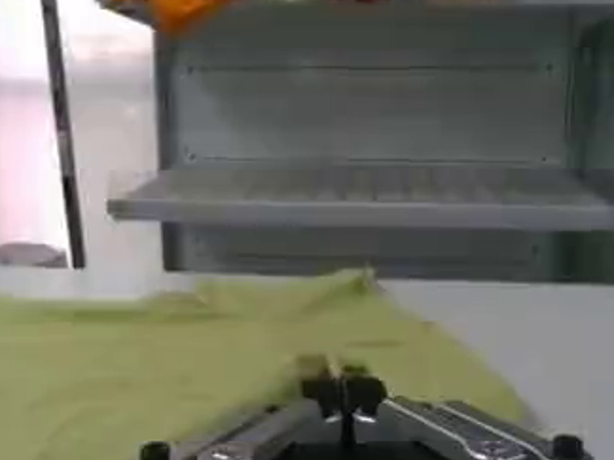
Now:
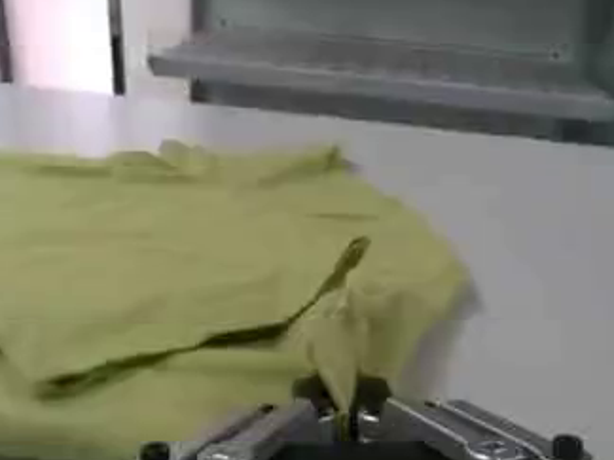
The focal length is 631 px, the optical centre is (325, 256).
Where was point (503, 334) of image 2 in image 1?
out of view
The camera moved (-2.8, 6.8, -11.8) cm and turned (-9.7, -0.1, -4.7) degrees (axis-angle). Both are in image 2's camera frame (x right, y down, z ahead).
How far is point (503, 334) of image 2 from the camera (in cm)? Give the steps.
Match in image 1: out of view, so can't triangulate
Estimated depth ≈ 32.1 cm
